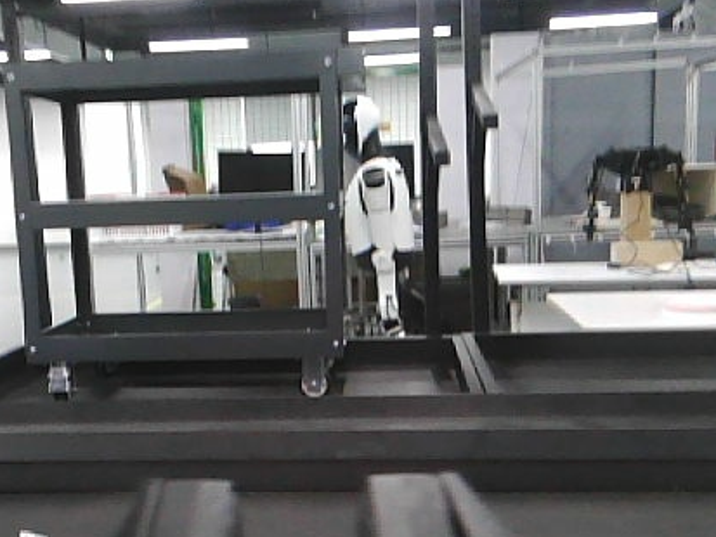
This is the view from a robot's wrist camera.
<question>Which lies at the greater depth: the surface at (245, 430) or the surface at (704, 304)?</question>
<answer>surface at (704, 304)</answer>
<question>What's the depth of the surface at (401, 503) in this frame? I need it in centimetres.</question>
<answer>9.8</answer>
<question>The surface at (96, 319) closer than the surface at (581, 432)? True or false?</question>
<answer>False.</answer>
